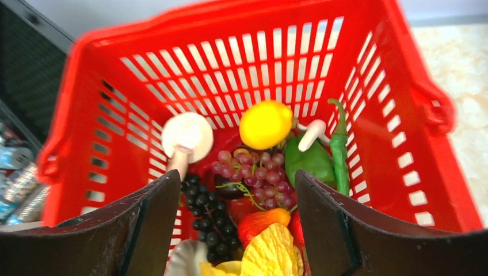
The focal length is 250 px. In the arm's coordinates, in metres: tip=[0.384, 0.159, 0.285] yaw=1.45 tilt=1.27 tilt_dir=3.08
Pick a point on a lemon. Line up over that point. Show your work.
Lemon: at (266, 123)
Where the gripper would land: (266, 213)
Error right in the picture ≈ 0.008 m
Error up in the picture ≈ 0.117 m
Picture right, in the arm's axes = (cos(yaw), sin(yaw)) = (cos(1.45), sin(1.45)) = (0.121, 0.993)
Picture up, in the arm's axes = (-sin(yaw), cos(yaw)) = (-0.993, 0.121)
Move = error right × picture right + error up × picture up = 0.008 × (0.121, 0.993) + 0.117 × (-0.993, 0.121) = (-0.115, 0.022) m
Goal = tip + move = (0.384, 0.159) + (-0.115, 0.022) = (0.269, 0.181) m
Length of the move = √((-0.115)² + 0.022²) = 0.117 m
Already lined up (within 0.02 m)? 0.117 ≥ 0.02, so no
